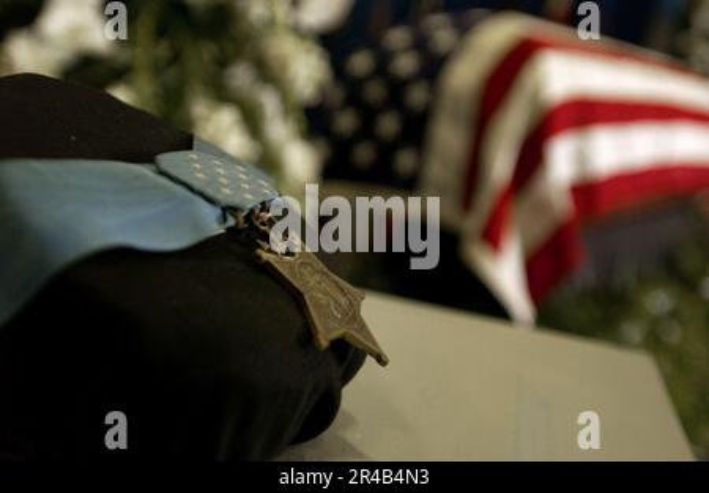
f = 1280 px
Give me the direct distance from the bronze medal pendant seen at (325, 301) to the surface at (451, 397). I need it in millimetres. 73 mm
Work out how far the surface at (49, 229) is from the camera's viewpoint. I need it in millimetres. 325 mm
What's the range from the camera to the bronze medal pendant seen at (325, 301) (millimetres)? 351 mm
i need the depth for the surface at (451, 397)
I need it in millimetres. 404 mm
Camera-to-surface at (166, 364) range (millimetres)? 322 mm
